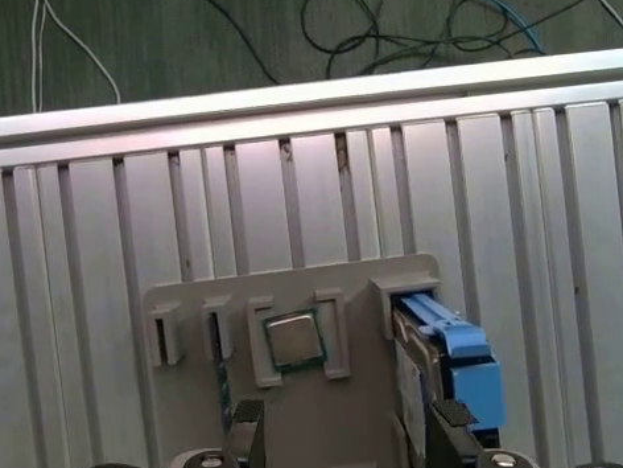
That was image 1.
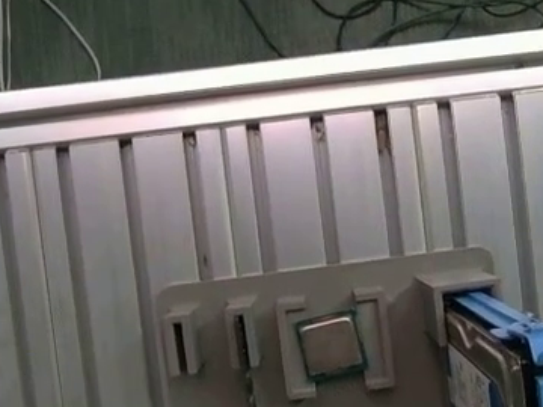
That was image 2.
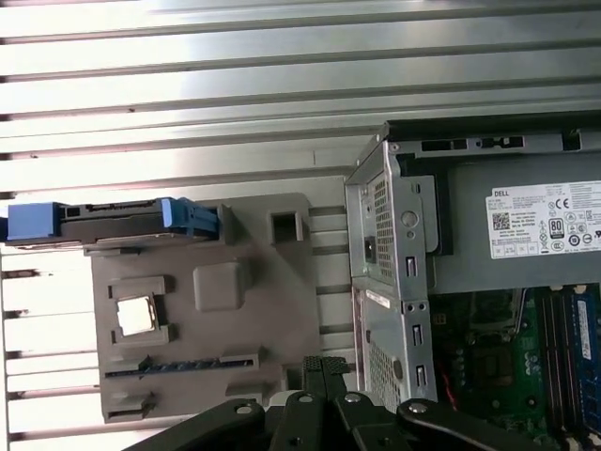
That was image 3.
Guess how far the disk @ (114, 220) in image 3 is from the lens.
22.1 centimeters
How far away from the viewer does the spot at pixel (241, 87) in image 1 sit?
120.7 centimeters
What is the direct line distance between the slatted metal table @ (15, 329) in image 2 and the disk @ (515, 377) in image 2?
30.1 centimeters
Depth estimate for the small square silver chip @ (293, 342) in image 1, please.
35.6 centimeters
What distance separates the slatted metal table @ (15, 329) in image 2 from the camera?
38.4 centimeters
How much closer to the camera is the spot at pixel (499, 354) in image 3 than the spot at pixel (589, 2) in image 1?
85.3 centimeters
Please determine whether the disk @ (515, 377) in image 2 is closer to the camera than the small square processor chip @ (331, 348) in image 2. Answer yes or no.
yes
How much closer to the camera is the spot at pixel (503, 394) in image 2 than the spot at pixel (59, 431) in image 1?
14.4 centimeters
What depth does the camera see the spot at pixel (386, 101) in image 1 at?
38.1 centimeters
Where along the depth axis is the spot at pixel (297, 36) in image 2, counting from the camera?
122.0 centimeters
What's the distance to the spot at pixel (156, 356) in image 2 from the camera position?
37.8 centimeters
